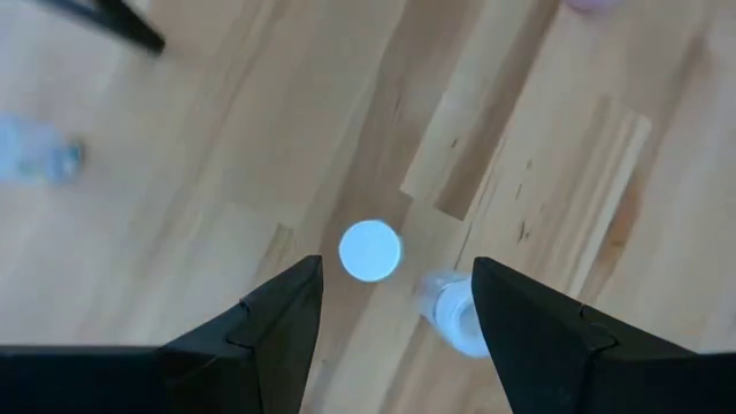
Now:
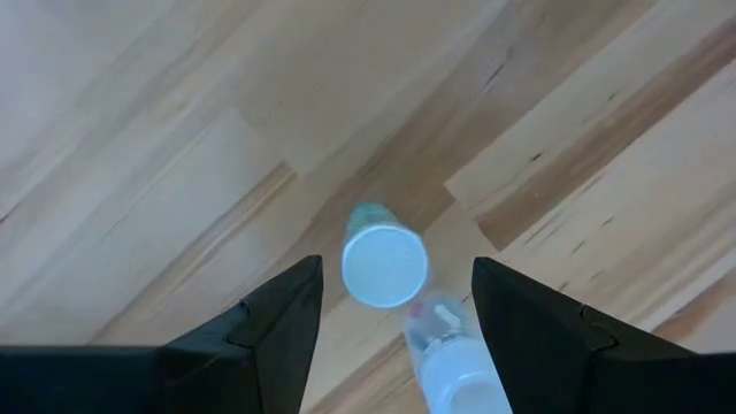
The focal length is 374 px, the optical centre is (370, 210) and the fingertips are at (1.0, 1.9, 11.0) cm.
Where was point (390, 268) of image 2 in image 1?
[378, 251]
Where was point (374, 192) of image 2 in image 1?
[353, 217]
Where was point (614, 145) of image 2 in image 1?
[504, 111]
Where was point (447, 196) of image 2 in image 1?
[406, 196]
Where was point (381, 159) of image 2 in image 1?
[347, 191]
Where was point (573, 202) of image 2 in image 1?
[497, 162]
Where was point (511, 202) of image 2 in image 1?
[453, 182]
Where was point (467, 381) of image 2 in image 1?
[464, 305]
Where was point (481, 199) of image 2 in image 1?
[430, 188]
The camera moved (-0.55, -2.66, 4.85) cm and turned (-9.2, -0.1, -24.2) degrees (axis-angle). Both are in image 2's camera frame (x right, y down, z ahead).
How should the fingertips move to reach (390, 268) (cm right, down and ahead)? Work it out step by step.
In image 1: (378, 251)
Lens distortion: small
Without the rotation = (378, 251) rotated by (9.2, 0.1, 24.2) degrees = (374, 192)
Disparity in y = 192 − 268 = -76 px
Pixels from centre = 192 − 210 = -18 px
Depth = (focal length × move down − pixels from centre × move ahead) / disparity = (374 × (-2.66) − (-18) × 4.85) / (-76) = (-994.84 − (-87.3)) / (-76) = -907.54 / (-76) = 11.9 cm
Right of the camera = (x − centre x) × depth / focal length = (390 − 370) × 11.9 / 374 = 0.6 cm
Down from the camera = (y − centre y) × depth / focal length = (268 − 210) × 11.9 / 374 = 1.8 cm
From the fingertips = (right, down, depth) − fingertips = (0.6, 1.8, 11.9) − (1.0, 1.9, 11.0) = (-0.4, -0.1, 0.9) cm
If I closed now, would that point be between the fingertips? maybe
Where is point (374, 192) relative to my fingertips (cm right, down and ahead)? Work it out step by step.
In image 1: (353, 217)
Lens distortion: small
Without the rotation = (353, 217) rotated by (9.2, 0.1, 24.2) degrees = (365, 151)
Disparity in y = 151 − 192 = -41 px
Pixels from centre = 151 − 210 = -59 px
Depth = (focal length × move down − pixels from centre × move ahead) / disparity = (374 × (-2.66) − (-59) × 4.85) / (-41) = (-994.84 − (-286.15)) / (-41) = -708.69 / (-41) = 17.3 cm
Right of the camera = (x − centre x) × depth / focal length = (374 − 370) × 17.3 / 374 = 0.2 cm
Down from the camera = (y − centre y) × depth / focal length = (192 − 210) × 17.3 / 374 = -0.8 cm
From the fingertips = (right, down, depth) − fingertips = (0.2, -0.8, 17.3) − (1.0, 1.9, 11.0) = (-0.8, -2.7, 6.3) cm
If I closed now, would that point be between the fingertips? no
